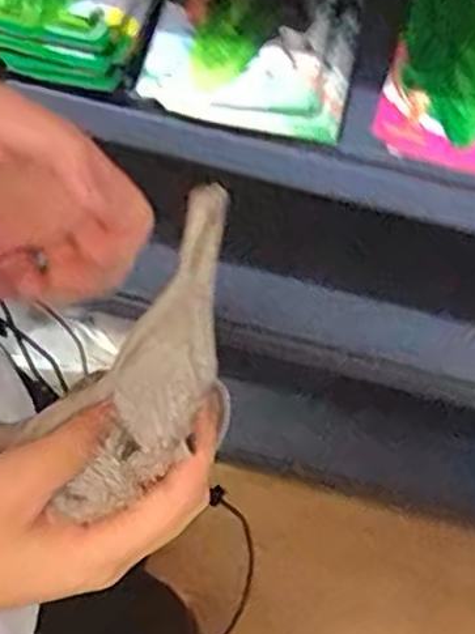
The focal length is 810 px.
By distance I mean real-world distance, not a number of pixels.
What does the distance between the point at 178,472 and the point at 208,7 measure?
1.410 ft

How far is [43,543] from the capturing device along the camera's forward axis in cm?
27.3

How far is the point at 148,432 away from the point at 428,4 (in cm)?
47.0

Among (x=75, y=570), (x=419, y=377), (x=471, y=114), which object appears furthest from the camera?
(x=419, y=377)

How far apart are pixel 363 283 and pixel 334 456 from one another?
14.90 inches

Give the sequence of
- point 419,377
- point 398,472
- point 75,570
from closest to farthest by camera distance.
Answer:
point 75,570, point 419,377, point 398,472

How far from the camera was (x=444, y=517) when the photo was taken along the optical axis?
1.243 metres

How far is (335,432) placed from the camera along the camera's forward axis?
50.97 inches

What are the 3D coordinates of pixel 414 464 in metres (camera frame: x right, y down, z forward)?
(0.282, 0.236, 1.260)

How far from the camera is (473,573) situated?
135.0 cm

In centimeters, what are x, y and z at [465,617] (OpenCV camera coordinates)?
(38.8, 51.3, 131.4)

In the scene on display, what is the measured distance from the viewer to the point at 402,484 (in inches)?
49.76

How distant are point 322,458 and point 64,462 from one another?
1.053 metres

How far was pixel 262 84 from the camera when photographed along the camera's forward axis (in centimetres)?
57.5

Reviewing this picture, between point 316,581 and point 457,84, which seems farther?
point 316,581

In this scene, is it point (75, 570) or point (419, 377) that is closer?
point (75, 570)

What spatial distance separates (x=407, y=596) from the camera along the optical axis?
1.346 m

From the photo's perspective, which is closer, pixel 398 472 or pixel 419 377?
pixel 419 377

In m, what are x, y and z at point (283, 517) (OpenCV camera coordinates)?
(0.082, 0.363, 1.433)

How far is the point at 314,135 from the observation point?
0.573 metres

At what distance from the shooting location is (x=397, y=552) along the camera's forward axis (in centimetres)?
138.8

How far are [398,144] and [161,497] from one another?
1.190 ft

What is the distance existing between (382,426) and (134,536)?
3.401ft
